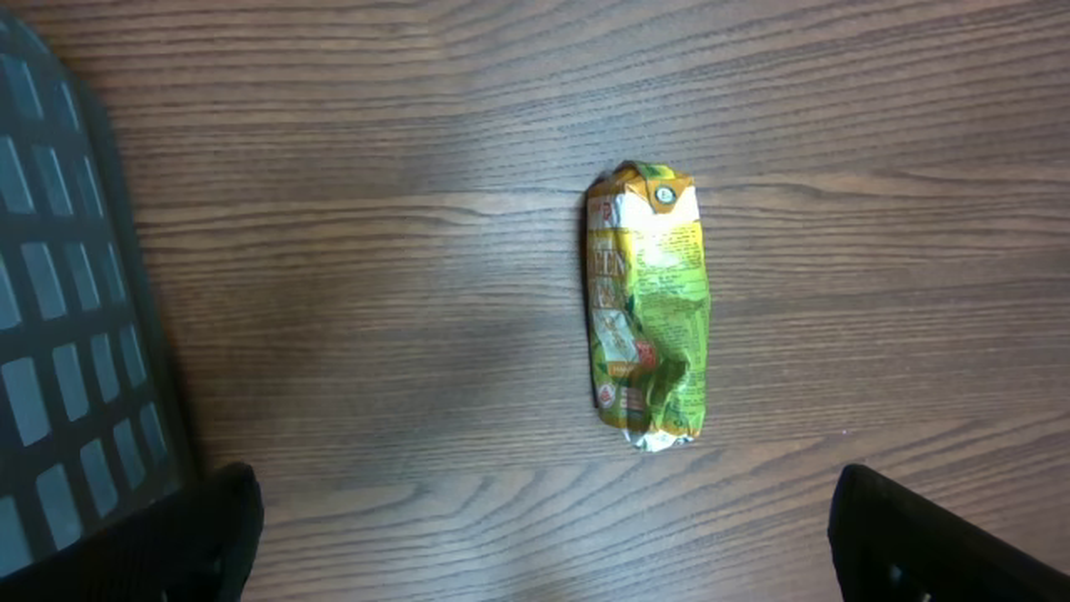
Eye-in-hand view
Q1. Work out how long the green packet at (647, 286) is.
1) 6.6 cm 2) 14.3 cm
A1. 2

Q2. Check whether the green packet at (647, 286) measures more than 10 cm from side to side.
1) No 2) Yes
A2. 1

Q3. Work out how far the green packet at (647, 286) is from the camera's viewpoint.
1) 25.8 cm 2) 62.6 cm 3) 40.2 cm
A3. 1

